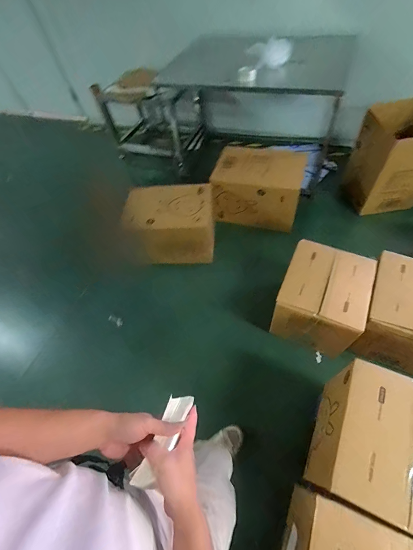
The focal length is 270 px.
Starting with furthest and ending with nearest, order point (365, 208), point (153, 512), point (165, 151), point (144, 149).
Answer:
point (144, 149) > point (165, 151) > point (365, 208) > point (153, 512)

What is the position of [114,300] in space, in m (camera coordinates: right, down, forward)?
(-0.591, 0.165, 1.714)

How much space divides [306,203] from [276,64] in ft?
2.65

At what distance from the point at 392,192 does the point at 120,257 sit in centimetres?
165.7

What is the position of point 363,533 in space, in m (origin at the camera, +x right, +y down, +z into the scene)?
(0.364, 0.601, 0.622)

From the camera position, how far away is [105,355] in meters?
1.68

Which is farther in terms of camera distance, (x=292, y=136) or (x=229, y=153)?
(x=292, y=136)

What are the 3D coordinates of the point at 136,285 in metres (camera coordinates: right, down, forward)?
(-0.441, 0.067, 1.687)

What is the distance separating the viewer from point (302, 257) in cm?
119.4

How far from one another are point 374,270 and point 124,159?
2.04 metres

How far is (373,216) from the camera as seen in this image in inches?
67.90

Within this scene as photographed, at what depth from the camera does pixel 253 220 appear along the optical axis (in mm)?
1722

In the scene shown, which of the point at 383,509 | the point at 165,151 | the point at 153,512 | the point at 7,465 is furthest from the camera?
the point at 165,151

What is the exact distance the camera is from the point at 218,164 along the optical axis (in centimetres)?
156.4

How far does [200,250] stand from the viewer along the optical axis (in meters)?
1.64

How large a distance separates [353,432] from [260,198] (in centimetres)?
123.4

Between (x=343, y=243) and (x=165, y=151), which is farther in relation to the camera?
(x=165, y=151)

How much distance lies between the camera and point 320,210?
1.82 meters

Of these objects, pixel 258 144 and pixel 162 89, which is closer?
pixel 162 89

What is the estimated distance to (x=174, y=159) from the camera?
210.4 cm

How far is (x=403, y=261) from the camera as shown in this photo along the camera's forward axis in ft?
3.73

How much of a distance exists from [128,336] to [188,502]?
1420 millimetres

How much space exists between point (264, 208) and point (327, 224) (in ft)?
1.72
